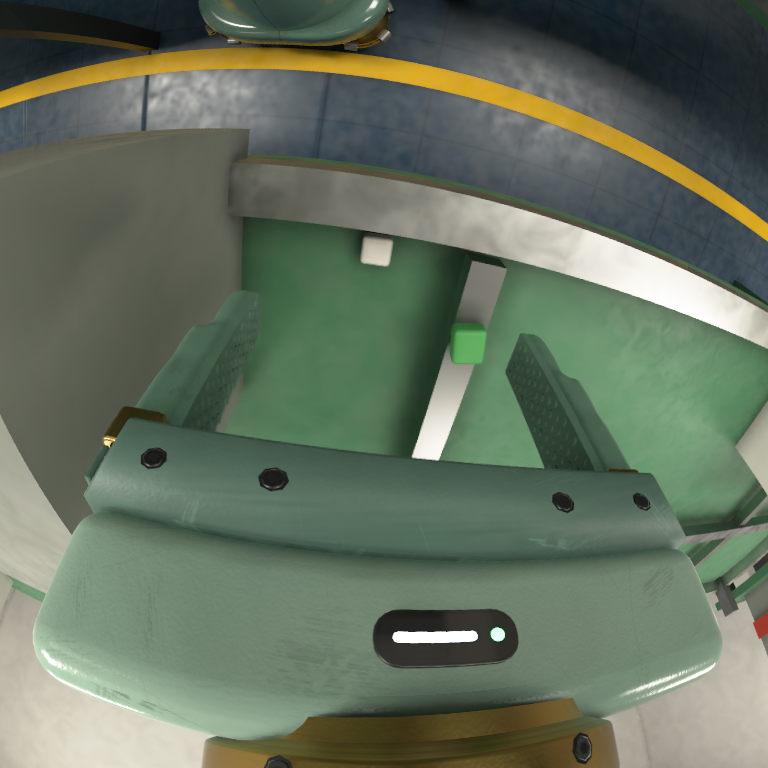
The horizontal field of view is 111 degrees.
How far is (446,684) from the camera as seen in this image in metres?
0.04

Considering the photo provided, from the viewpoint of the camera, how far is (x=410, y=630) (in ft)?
0.14

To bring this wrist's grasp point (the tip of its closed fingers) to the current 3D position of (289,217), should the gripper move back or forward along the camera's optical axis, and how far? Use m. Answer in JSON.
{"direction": "forward", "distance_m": 0.176}

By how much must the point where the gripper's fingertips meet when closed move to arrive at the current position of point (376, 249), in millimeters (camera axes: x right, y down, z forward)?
(-10, -113, 226)

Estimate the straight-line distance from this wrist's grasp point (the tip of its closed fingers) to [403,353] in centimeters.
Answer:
32.4

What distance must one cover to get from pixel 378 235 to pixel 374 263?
0.03m

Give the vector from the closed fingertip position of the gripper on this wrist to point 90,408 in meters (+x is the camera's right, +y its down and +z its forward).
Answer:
(-0.152, 0.032, 0.012)

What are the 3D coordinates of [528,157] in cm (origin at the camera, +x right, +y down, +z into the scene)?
(44.9, -70.4, 104.1)

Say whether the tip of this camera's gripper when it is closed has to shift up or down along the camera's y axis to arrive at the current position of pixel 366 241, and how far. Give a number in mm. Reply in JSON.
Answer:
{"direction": "up", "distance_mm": 120}

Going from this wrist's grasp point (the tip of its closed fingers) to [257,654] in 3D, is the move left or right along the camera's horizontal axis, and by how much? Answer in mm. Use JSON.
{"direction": "left", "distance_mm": 17}

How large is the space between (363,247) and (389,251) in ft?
0.09

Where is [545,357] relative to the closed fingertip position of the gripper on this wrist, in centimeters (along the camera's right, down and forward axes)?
(5.7, 1.0, -1.5)

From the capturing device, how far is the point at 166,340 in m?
0.25

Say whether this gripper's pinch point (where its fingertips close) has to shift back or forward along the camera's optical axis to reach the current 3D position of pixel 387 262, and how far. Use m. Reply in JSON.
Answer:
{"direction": "forward", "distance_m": 0.235}

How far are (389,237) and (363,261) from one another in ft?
0.12

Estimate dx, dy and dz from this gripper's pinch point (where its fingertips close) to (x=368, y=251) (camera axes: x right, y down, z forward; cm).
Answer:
(-1.8, -11.2, 22.8)

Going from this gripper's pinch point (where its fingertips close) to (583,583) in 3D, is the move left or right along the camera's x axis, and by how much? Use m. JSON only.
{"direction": "right", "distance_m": 0.028}

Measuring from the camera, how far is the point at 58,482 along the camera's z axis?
137mm

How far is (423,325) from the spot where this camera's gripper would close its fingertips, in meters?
0.31

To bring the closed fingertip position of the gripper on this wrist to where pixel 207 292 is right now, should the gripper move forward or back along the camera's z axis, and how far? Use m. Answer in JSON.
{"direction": "forward", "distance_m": 0.165}
